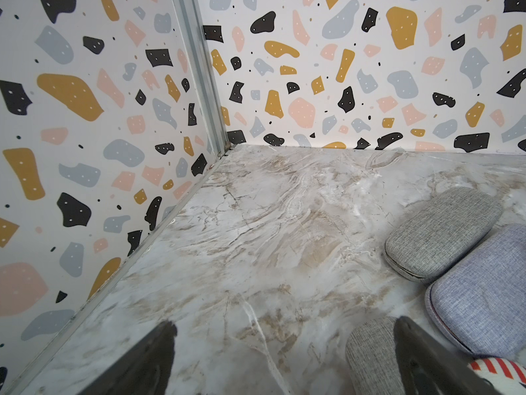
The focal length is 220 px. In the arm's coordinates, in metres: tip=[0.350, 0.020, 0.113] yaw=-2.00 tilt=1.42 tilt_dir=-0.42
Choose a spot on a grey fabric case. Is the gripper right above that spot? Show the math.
Grey fabric case: pixel (426, 245)
Where the gripper would land: below the image
Offset right in the image ~ 0.133 m
Offset up in the image ~ 0.104 m
Image right, in the arm's axes = (cos(yaw), sin(yaw)) = (cos(-2.00), sin(-2.00)) = (-0.416, -0.909)
Image up, in the arm's axes = (-sin(yaw), cos(yaw)) = (0.909, -0.416)
Move = offset right * image right + offset up * image up = 0.133 * (-0.416, -0.909) + 0.104 * (0.909, -0.416) = (0.039, -0.164) m
New position = tip + move = (0.350, 0.020) + (0.039, -0.164) = (0.389, -0.144) m
Length of the move = sqrt(0.039**2 + (-0.164)**2) = 0.169 m
Lined up (within 0.02 m)? 0.169 >= 0.02, so no
